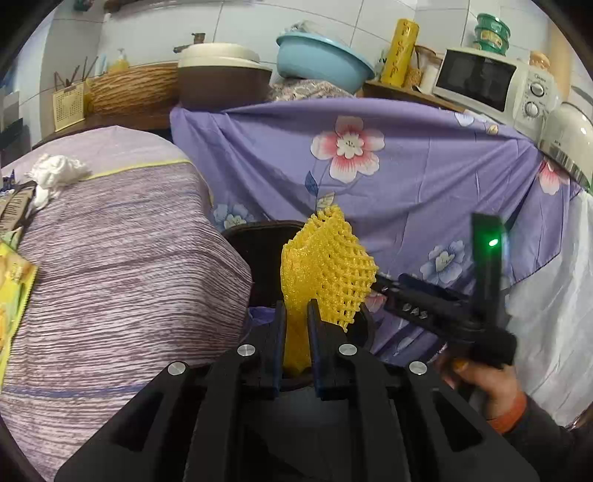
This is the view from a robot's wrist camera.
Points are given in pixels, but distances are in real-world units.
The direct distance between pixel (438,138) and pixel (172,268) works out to 514 mm.
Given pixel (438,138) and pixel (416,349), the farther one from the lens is pixel (416,349).
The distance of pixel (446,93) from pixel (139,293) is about 925 mm.
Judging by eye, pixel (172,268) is 129 mm from the camera.
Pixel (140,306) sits 104 mm from the camera.
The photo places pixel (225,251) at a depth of 182 mm.
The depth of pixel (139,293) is 109 mm.
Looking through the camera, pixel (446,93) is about 519 mm away.
